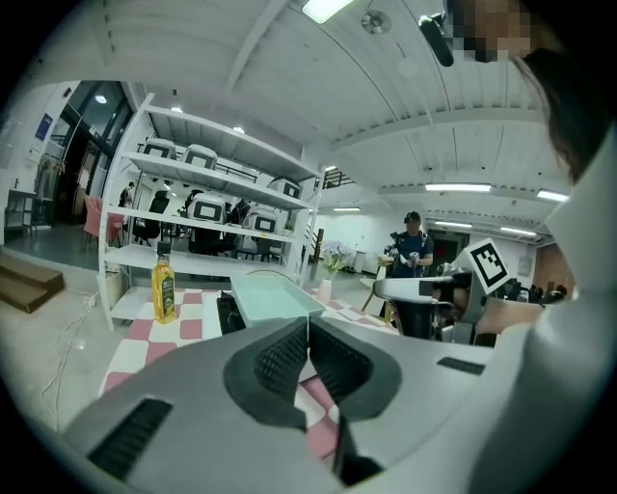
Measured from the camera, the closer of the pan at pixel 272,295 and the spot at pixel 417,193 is the pan at pixel 272,295.
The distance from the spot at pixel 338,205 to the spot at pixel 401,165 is 2.81 m.
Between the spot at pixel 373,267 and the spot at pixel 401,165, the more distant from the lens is the spot at pixel 373,267.
